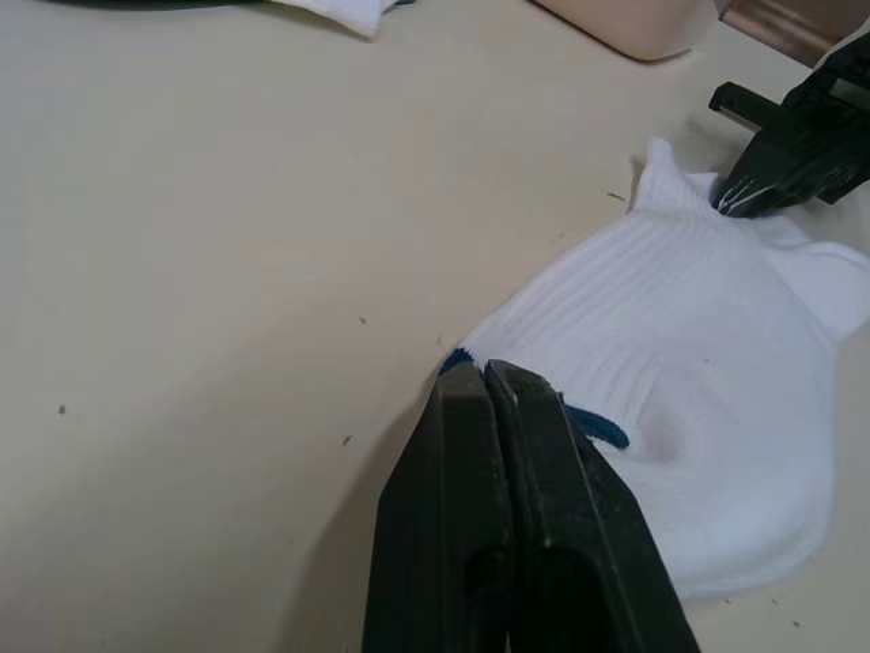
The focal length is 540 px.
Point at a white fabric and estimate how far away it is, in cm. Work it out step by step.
Position in the image: (693, 325)
Endpoints: (582, 244), (832, 482)
Apparent span = √((832 − 582)² + (482 − 244)²) = 345 px
True span ≈ 8.4 cm
Distance from the camera = focal length × true span ÷ apparent span = 540 × 8.4 ÷ 345 = 13.1 cm
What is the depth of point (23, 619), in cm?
7.0
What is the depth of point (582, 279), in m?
0.143
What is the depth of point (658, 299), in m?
0.145
